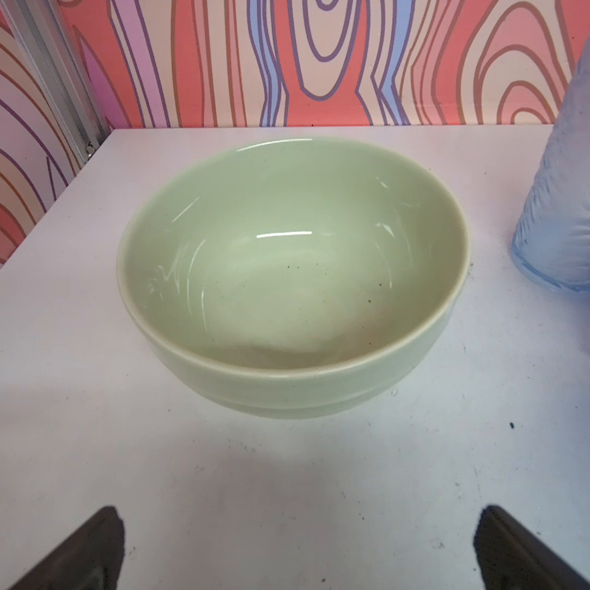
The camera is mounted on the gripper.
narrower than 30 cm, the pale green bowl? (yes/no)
Yes.
